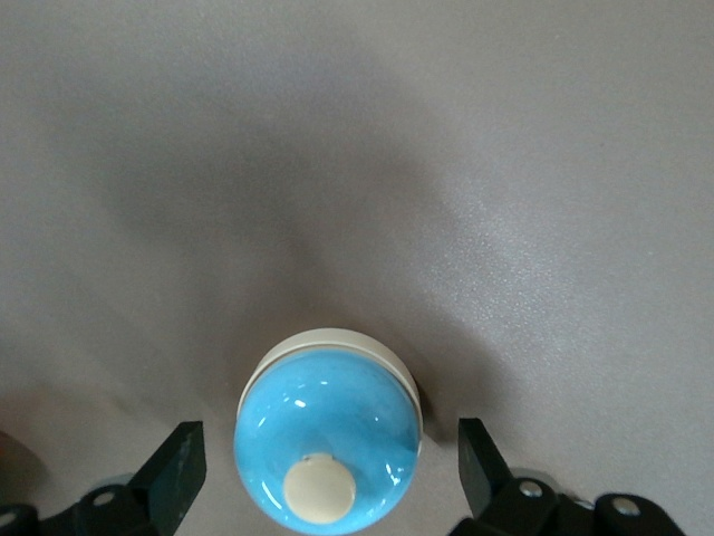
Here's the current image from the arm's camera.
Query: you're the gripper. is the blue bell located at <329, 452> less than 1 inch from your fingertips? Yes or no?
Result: no
